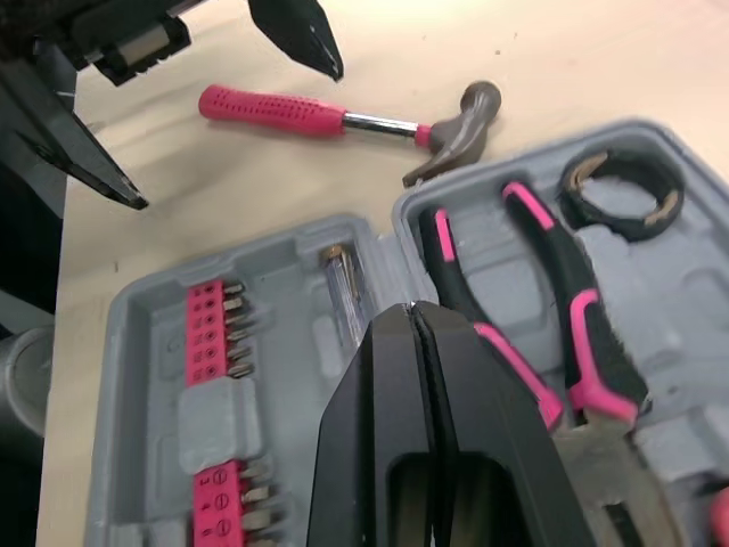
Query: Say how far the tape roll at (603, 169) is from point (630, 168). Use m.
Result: 0.011
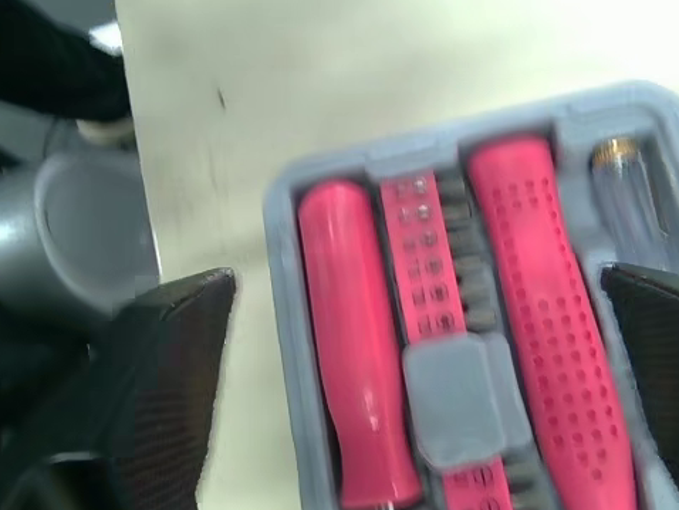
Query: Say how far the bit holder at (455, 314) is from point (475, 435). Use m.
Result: 0.031
